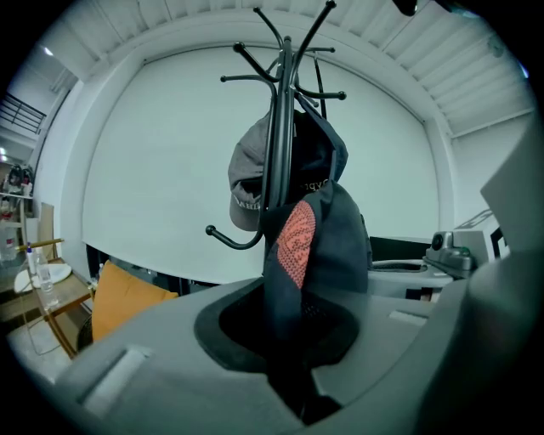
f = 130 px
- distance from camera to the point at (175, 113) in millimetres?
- 533 millimetres
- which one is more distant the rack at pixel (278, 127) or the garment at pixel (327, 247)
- The rack
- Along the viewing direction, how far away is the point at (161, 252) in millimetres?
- 509 millimetres
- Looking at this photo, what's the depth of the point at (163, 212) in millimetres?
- 518 millimetres
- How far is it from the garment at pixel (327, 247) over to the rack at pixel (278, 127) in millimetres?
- 208 millimetres
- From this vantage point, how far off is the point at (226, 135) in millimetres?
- 564 millimetres
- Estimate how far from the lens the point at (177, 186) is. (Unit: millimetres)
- 531 millimetres
